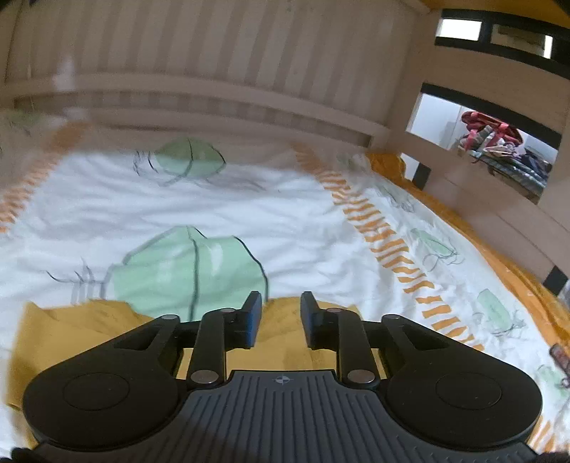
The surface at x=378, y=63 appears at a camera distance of 38.5 inches.
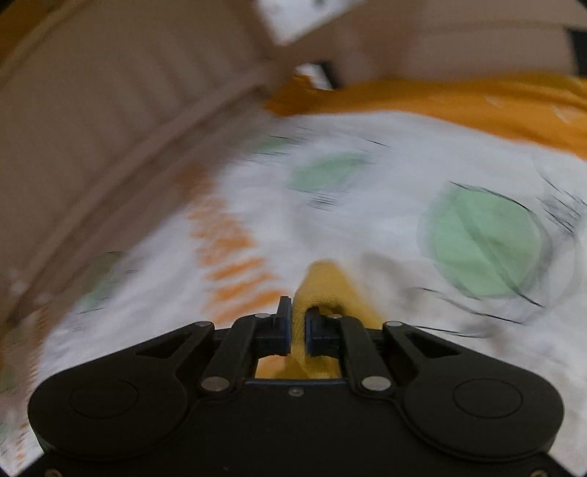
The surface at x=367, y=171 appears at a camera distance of 12.6 inches.
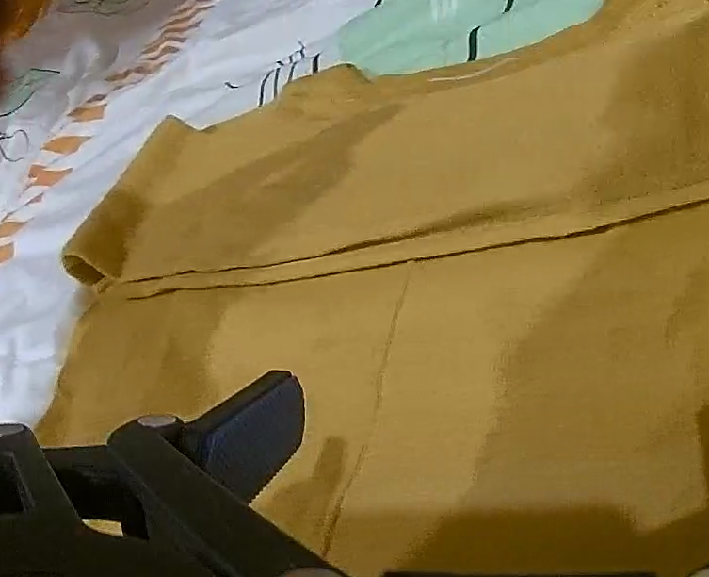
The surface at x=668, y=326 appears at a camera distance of 6.6 inches.
